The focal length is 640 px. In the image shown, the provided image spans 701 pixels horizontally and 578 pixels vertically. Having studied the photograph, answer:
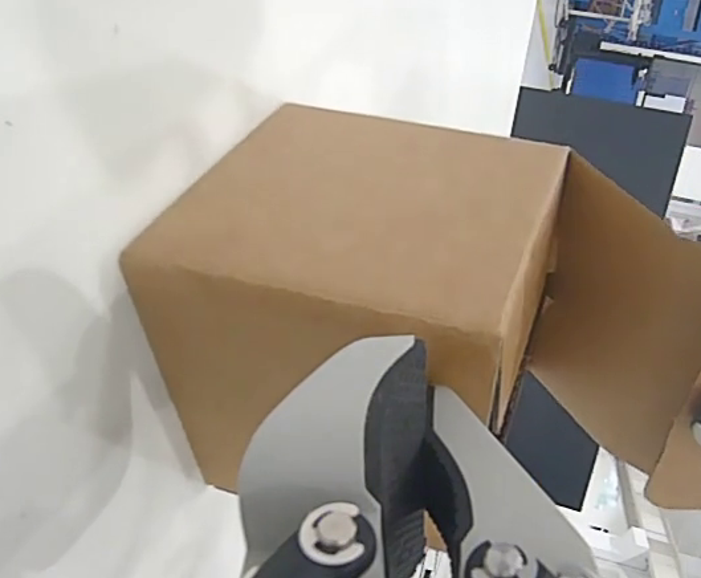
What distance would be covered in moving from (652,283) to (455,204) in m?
0.054

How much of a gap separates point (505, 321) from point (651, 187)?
1077mm

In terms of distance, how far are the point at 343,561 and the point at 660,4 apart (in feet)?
23.967

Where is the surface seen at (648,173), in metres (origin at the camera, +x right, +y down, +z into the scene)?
(0.506, -0.200, 1.072)

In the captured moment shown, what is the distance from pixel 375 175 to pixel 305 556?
102mm

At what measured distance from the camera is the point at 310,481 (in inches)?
3.72

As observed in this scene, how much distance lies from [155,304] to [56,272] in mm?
24

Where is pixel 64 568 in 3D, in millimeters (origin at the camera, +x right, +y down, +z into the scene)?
(-65, 62, 140)

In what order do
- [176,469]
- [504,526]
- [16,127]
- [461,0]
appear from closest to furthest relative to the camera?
[504,526], [16,127], [176,469], [461,0]

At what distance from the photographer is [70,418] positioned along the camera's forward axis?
13.7 centimetres

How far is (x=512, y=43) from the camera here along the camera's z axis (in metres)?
0.513

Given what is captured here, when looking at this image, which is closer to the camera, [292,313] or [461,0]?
[292,313]

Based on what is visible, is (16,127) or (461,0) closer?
(16,127)

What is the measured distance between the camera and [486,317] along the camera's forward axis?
12.3 centimetres

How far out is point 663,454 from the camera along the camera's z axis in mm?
159

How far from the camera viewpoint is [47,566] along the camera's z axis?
5.28 inches

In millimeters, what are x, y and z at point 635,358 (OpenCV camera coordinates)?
(76, 18, 162)

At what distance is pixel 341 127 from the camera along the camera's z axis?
0.597 ft

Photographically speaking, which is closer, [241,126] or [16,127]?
[16,127]

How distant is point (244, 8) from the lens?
0.587 feet

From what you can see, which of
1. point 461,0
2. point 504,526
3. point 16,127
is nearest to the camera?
point 504,526

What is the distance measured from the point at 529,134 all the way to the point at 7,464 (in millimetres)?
1127

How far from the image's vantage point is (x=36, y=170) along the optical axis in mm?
123
